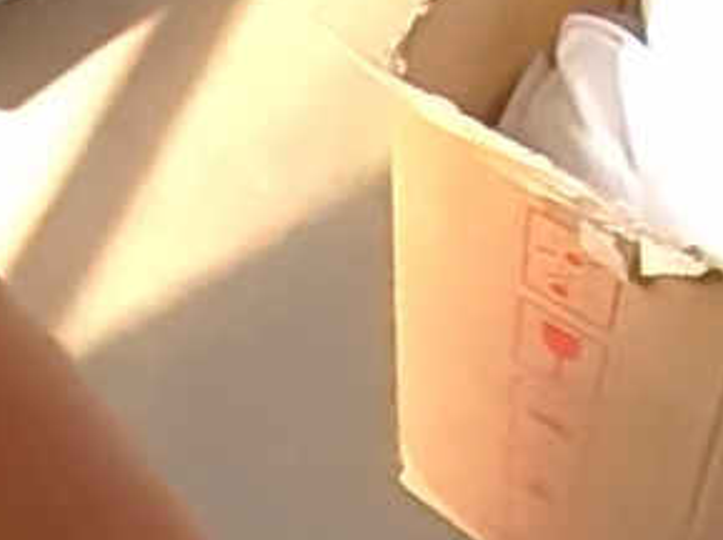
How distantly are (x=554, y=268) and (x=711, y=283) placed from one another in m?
0.111

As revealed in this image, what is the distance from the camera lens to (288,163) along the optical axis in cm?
148.0

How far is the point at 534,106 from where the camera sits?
1.111 m

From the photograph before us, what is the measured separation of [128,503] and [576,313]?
0.680m

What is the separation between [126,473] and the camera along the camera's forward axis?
28.7 centimetres

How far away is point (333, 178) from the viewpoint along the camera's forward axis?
1.446 metres

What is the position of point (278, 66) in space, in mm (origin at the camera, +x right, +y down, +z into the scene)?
(-79, -195, 1564)

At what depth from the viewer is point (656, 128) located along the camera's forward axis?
1128 millimetres

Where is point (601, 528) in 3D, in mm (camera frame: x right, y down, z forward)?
(165, 177, 1143)

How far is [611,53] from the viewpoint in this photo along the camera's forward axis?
1.049 meters

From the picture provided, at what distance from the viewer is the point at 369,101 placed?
1.498 m

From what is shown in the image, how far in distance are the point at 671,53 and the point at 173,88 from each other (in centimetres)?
63.2

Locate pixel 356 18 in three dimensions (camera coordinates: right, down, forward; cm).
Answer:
(-0.5, -25.6, 166.0)

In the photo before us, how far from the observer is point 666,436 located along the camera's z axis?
0.991 metres

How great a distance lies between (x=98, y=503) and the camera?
0.933 feet

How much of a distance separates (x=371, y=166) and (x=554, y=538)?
395mm

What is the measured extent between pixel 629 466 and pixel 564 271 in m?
0.193
